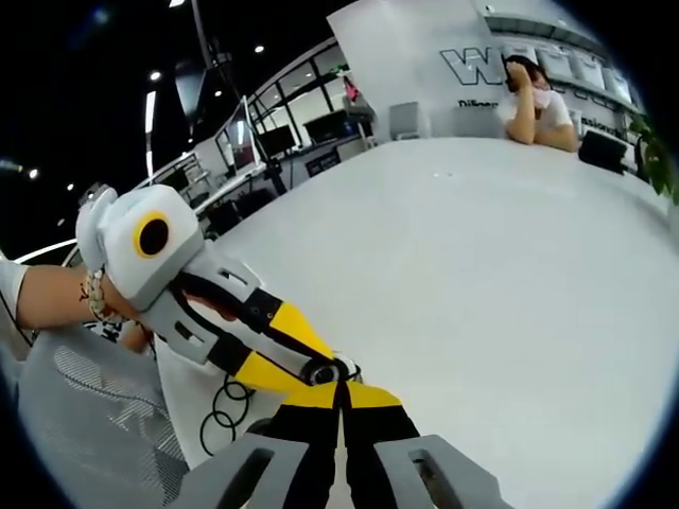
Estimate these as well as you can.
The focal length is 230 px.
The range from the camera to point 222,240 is 51.6 centimetres.
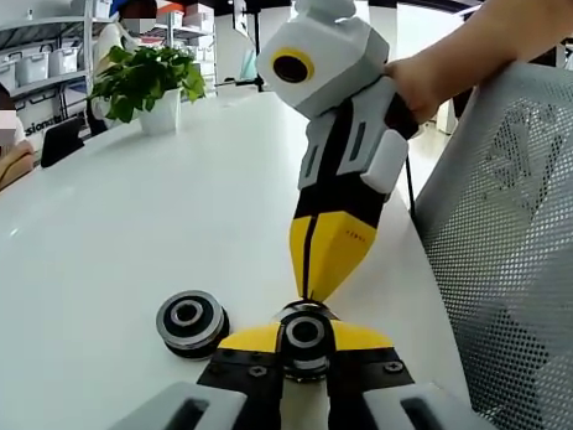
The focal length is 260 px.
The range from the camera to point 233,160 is 42.1 centimetres.
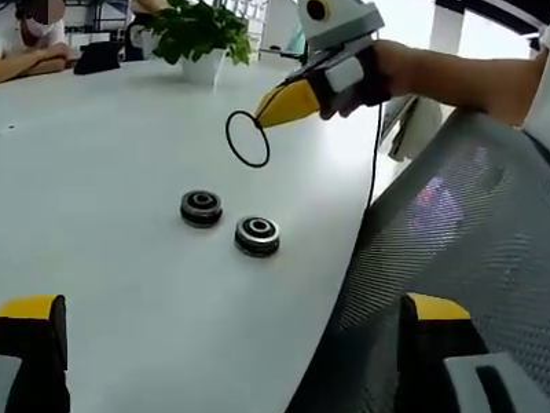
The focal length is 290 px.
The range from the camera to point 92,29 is 213.0 centimetres.
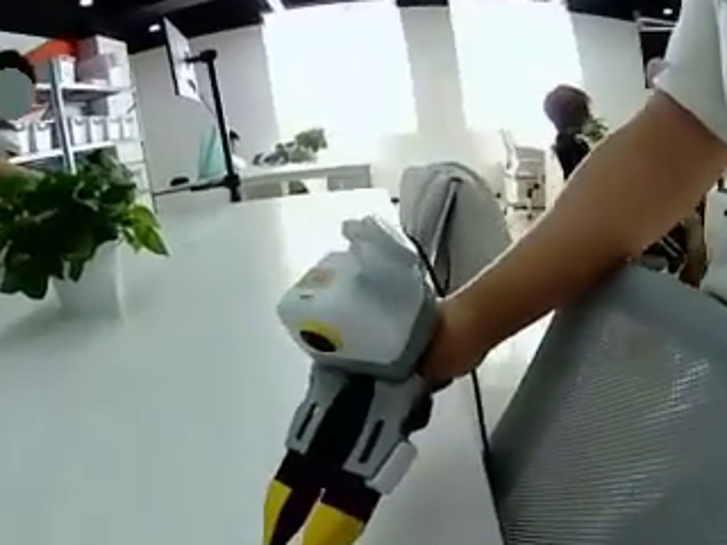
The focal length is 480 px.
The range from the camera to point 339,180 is 354.1 centimetres.
